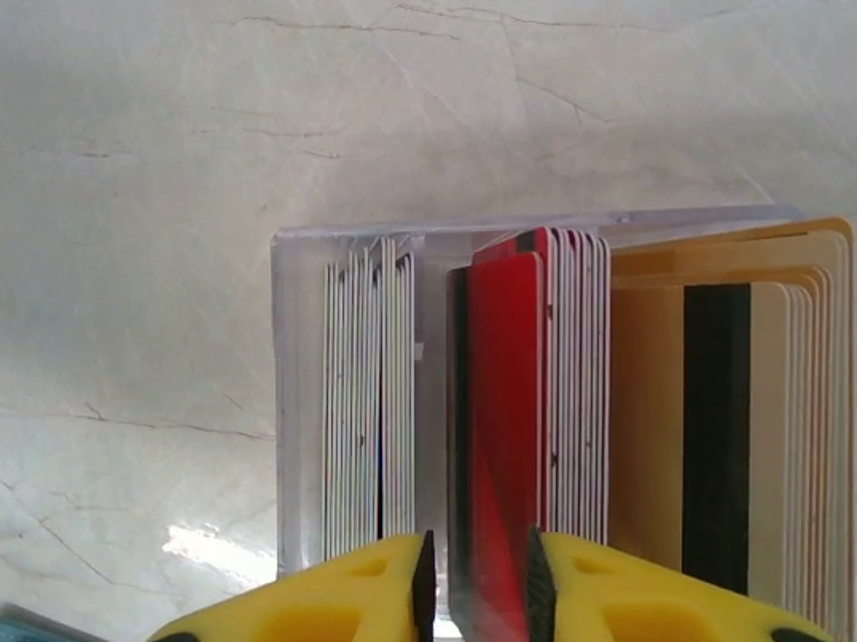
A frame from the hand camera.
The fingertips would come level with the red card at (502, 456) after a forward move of 2.5 centimeters.
